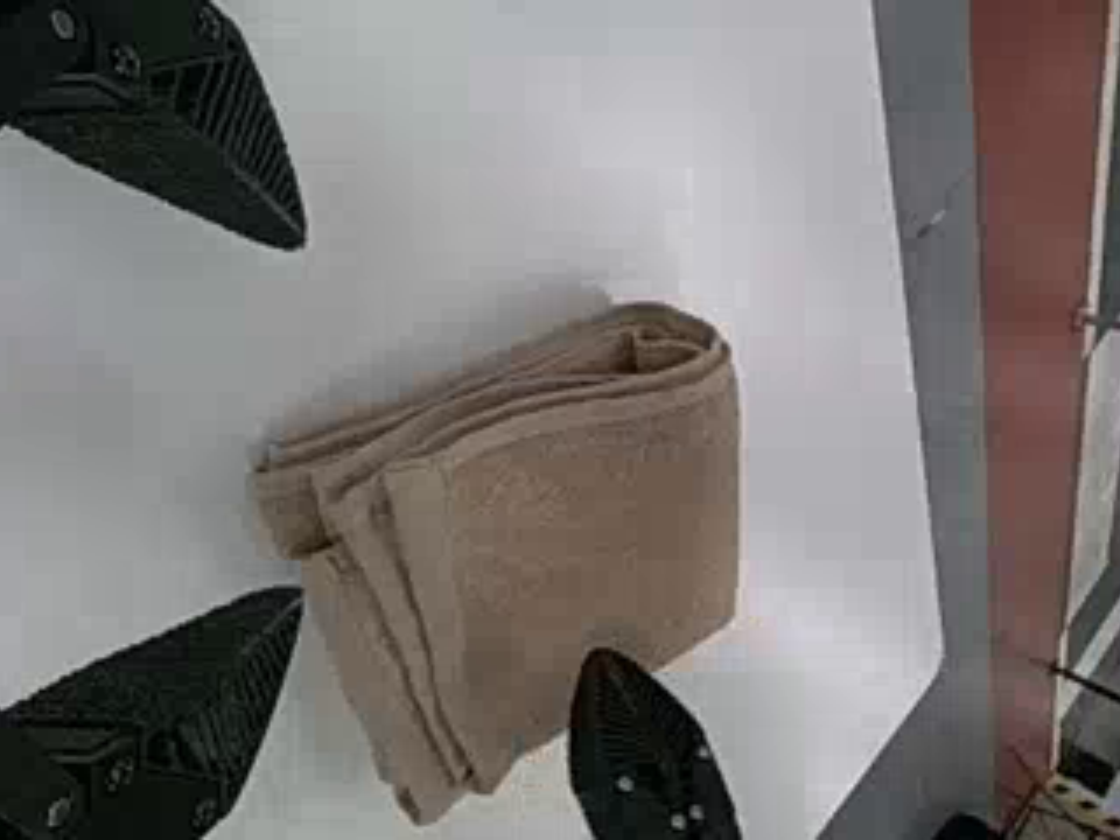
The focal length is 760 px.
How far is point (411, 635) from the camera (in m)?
0.29
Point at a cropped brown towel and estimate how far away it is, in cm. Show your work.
Position in the image: (505, 516)
Edges: (329, 643), (737, 458)
Span in pixels = √((737 − 329)² + (643 − 458)²) = 448 px
True span ≈ 18.8 cm
Depth = focal length × true span ÷ span in pixels = 760 × 18.8 ÷ 448 = 31.9 cm
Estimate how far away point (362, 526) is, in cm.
26.3
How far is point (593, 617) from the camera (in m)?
0.34
